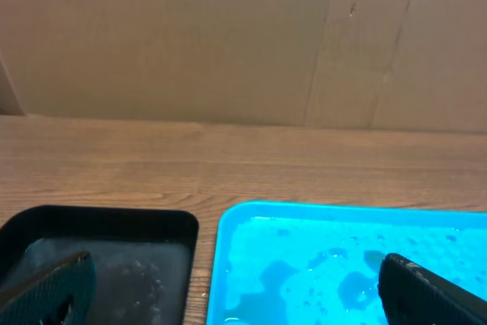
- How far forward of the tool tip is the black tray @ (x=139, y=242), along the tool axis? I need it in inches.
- Approx. 6.9 inches.
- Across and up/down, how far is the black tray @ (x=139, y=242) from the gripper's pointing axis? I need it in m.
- 0.106 metres to the left, then 0.144 metres down.
